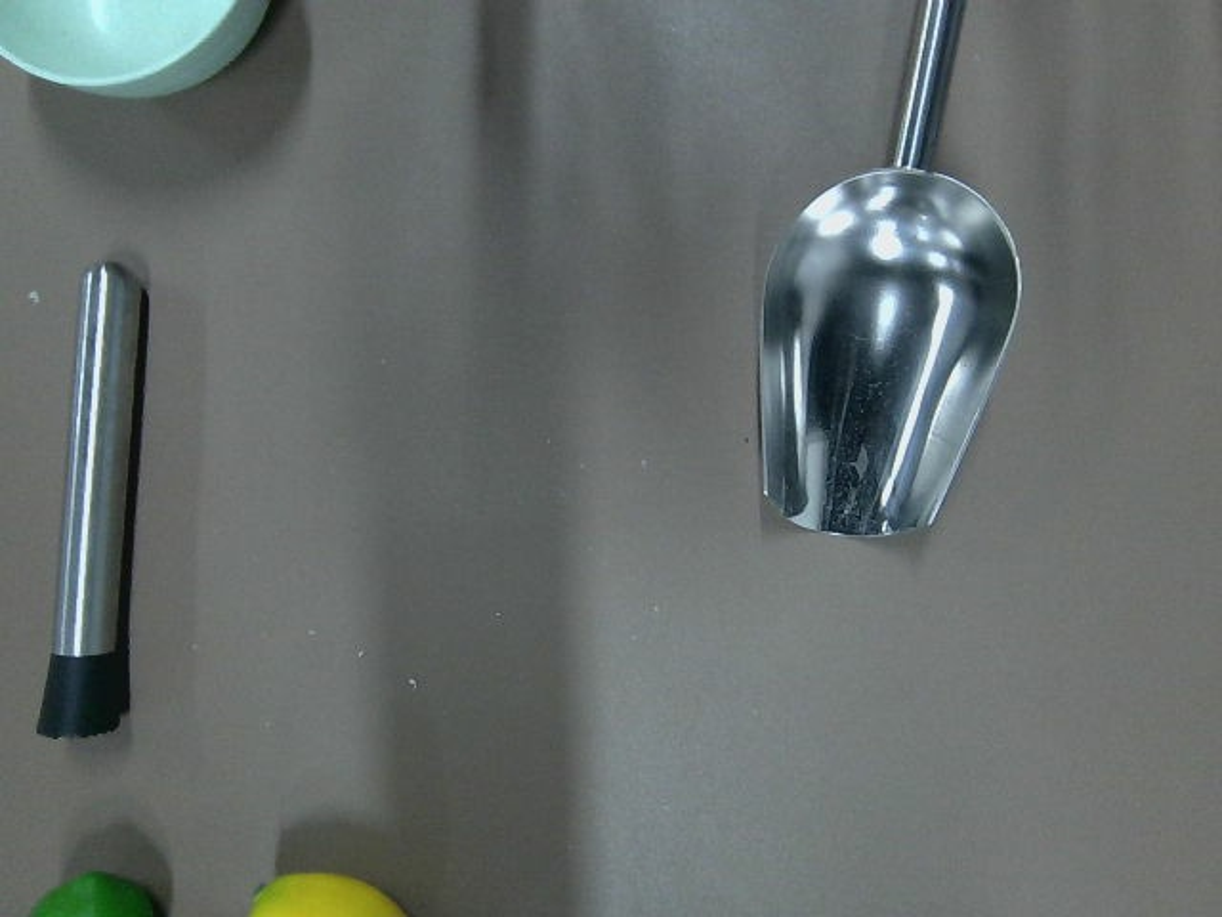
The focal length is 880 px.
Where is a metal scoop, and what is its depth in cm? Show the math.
Pixel: (892, 276)
Opposite edges: (791, 229), (1015, 310)
Size in the image = √((1015 - 791)² + (310 - 229)²) = 238 px
Actual size ≈ 9.0 cm
Distance = focal length × actual size / size in the image = 880 × 9.0 / 238 = 33.3 cm
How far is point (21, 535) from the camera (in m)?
0.41
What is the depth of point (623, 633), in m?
0.38
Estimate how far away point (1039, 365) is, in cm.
37.1
